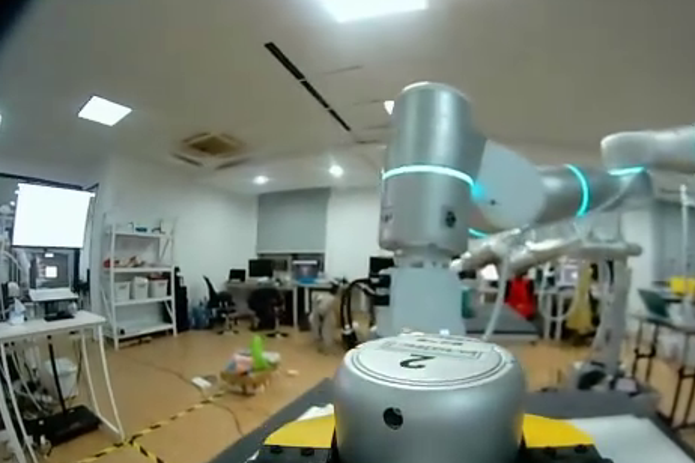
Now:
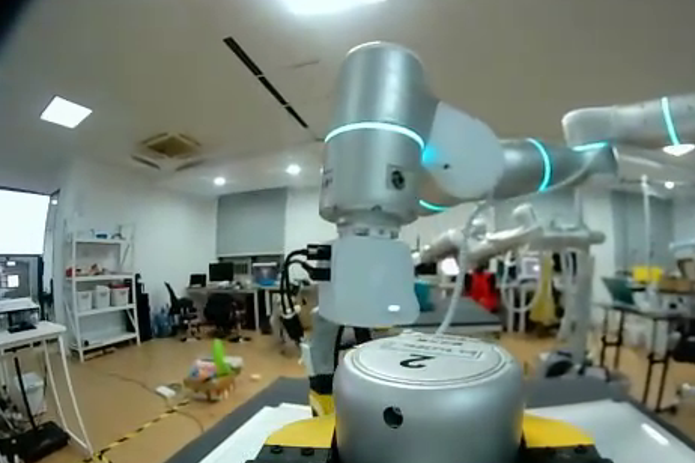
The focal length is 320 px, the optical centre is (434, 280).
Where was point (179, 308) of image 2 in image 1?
[218, 302]
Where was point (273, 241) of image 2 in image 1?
[314, 239]
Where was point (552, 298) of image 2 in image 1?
[589, 306]
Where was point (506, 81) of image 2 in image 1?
[546, 89]
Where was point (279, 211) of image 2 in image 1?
[320, 210]
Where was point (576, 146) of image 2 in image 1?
[614, 170]
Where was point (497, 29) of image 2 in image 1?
[536, 37]
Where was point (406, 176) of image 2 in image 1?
[458, 215]
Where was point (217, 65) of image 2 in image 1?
[258, 68]
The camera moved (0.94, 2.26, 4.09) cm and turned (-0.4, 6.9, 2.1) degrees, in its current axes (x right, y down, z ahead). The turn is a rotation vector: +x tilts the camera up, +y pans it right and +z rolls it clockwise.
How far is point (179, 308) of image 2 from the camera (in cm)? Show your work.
In image 1: (218, 302)
Lens distortion: too large to triangulate
Estimated depth ≈ 387.3 cm
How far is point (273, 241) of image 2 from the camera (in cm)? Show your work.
In image 1: (314, 239)
Lens distortion: too large to triangulate
Estimated depth ≈ 492.7 cm
